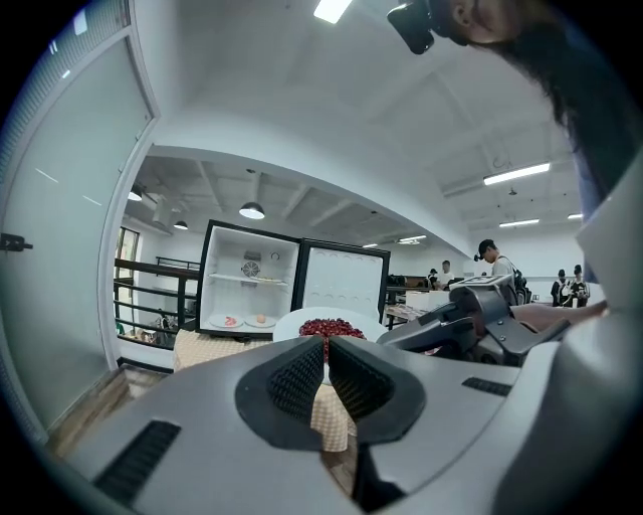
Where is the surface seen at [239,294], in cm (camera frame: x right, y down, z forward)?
(-44.8, 19.1, 73.9)

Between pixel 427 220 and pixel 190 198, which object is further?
pixel 190 198

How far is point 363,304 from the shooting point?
0.66 m

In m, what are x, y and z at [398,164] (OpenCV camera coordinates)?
(1.414, -1.782, 2.433)

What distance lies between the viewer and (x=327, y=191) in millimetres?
1878

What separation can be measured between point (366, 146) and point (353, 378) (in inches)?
111.86

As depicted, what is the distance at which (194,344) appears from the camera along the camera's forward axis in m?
0.44

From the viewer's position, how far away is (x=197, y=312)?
479 millimetres

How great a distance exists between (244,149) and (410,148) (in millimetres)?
2943

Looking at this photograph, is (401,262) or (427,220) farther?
(401,262)

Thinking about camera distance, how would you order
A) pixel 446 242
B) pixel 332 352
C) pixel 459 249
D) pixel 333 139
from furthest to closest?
pixel 459 249
pixel 446 242
pixel 333 139
pixel 332 352

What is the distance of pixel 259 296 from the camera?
2.588 feet

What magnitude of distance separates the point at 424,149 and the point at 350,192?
211.0 centimetres

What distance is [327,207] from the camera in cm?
473.7

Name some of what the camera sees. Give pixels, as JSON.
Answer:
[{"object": "plate", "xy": [300, 320]}]

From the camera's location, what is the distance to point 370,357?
70mm

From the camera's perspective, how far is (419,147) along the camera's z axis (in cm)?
225.6

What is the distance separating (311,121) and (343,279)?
2.26 meters
